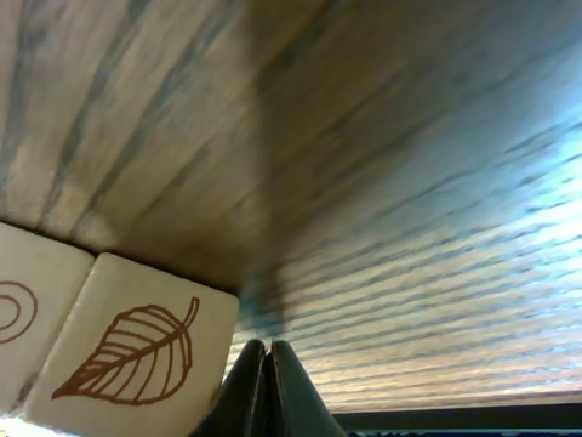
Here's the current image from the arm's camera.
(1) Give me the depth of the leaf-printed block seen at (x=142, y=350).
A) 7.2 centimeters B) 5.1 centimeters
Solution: A
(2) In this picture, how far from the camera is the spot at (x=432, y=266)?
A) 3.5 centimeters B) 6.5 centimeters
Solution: B
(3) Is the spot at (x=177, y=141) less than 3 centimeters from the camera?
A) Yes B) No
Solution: B
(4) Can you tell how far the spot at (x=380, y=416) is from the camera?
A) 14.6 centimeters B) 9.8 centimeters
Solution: A
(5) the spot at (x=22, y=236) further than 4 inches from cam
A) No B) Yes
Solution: A
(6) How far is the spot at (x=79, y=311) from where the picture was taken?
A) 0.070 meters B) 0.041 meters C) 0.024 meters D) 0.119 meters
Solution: A
